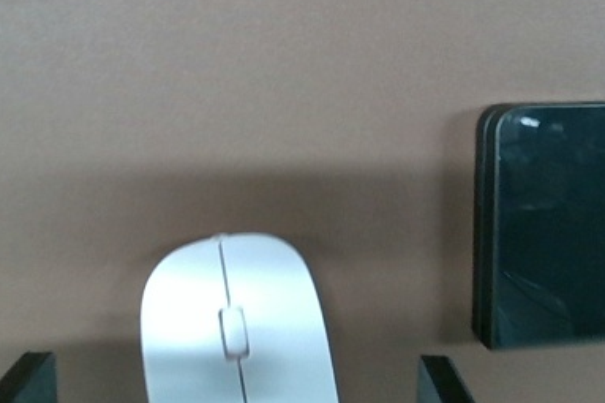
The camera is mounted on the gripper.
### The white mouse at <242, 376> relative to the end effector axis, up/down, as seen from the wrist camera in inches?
Down 0.5 in

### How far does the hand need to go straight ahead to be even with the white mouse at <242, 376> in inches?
0.9 in

